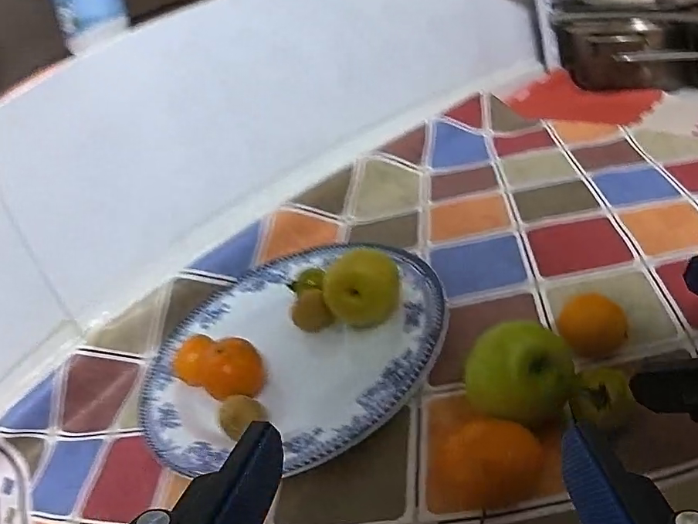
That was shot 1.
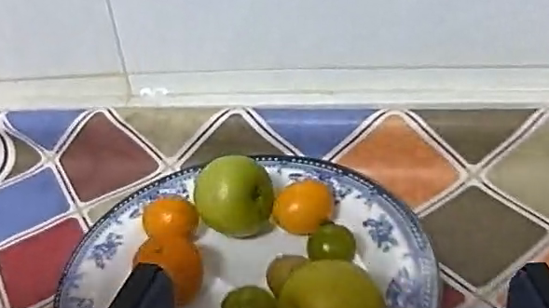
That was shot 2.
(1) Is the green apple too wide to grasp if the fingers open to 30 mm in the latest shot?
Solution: Yes
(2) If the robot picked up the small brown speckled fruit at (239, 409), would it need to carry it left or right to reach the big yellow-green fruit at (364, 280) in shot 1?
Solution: Right
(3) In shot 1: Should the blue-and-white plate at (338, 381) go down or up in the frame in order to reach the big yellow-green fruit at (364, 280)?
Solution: Up
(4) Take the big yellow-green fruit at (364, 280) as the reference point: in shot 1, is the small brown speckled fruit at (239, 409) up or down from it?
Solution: Down
